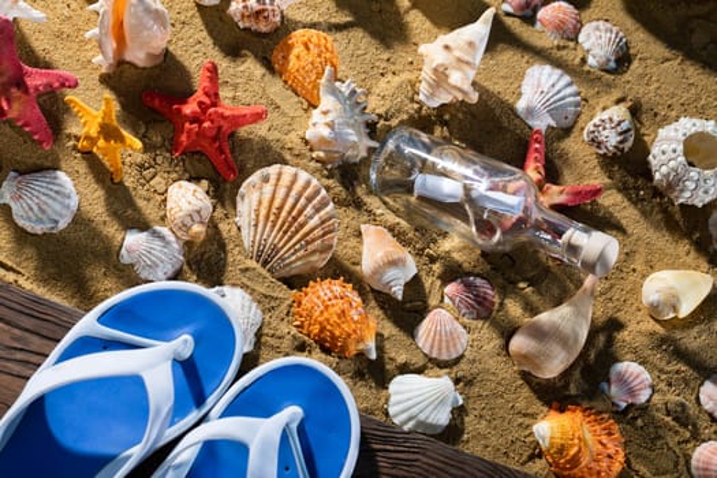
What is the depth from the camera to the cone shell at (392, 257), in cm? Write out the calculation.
Edge pixels: (360, 225), (412, 277)
Real span across the line of sight ~ 5.0 cm
Span in the image = sqrt((412 - 360)**2 + (277 - 225)**2) = 74 px
Focal length ~ 890 px
Distance from the camera = focal length * real span / span in the image = 890 * 5.0 / 74 = 60.1 cm
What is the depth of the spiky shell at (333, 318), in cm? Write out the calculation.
Edge pixels: (291, 319), (374, 319)
Real span across the line of sight ~ 5.5 cm
Span in the image = 374 - 291 = 83 px
Distance from the camera = focal length * real span / span in the image = 890 * 5.5 / 83 = 59.0 cm
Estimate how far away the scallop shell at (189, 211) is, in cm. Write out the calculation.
Edge pixels: (186, 180), (186, 241)
Real span across the line of sight ~ 4.0 cm
Span in the image = 241 - 180 = 61 px
Distance from the camera = focal length * real span / span in the image = 890 * 4.0 / 61 = 58.4 cm
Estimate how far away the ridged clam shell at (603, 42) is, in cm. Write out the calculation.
Edge pixels: (602, 20), (602, 70)
Real span across the line of sight ~ 3.7 cm
Span in the image = 70 - 20 = 50 px
Distance from the camera = focal length * real span / span in the image = 890 * 3.7 / 50 = 65.9 cm
